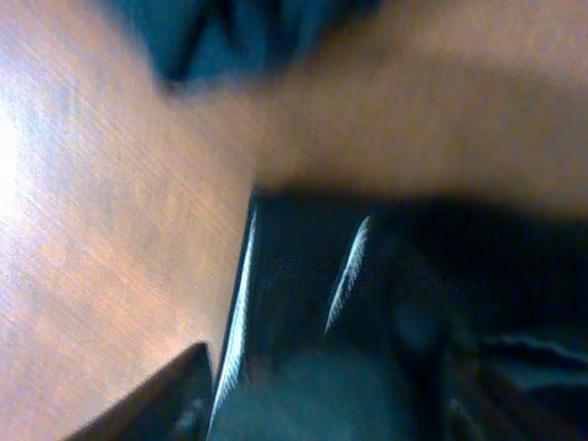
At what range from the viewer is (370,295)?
138mm

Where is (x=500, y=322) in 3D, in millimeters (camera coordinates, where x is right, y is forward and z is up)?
(76, 141, -38)

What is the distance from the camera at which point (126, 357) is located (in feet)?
0.582

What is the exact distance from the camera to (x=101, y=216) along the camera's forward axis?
0.160 meters

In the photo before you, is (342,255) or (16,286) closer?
(342,255)

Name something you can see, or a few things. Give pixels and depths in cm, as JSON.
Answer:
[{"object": "black fabric", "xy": [489, 282], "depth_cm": 13.8}]

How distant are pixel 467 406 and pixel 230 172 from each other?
11.2 centimetres

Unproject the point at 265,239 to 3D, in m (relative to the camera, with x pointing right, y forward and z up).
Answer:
(-0.010, 0.141, -0.007)

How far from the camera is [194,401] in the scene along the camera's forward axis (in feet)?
0.273

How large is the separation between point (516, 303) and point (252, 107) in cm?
12.0

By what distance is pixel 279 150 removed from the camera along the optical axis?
149mm

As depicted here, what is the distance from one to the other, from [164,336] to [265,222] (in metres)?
0.073

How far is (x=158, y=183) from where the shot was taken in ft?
0.513

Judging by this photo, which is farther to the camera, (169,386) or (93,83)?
(93,83)

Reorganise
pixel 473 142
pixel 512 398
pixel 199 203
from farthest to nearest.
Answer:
1. pixel 199 203
2. pixel 473 142
3. pixel 512 398

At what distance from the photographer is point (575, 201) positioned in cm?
13.7

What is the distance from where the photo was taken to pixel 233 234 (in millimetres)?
159

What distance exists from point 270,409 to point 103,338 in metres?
0.081
